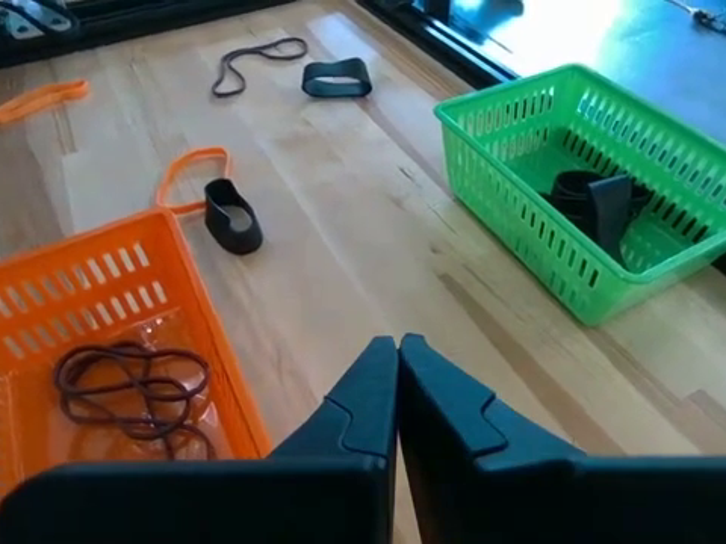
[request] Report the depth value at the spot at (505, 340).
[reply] roughly 248 mm
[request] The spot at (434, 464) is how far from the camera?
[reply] roughly 72 mm
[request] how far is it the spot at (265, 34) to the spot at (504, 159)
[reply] roughly 293 mm
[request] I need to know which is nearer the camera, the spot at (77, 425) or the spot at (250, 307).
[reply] the spot at (77, 425)
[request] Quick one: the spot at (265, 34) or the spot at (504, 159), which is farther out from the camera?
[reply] the spot at (265, 34)
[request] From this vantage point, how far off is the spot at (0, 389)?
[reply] roughly 224 mm
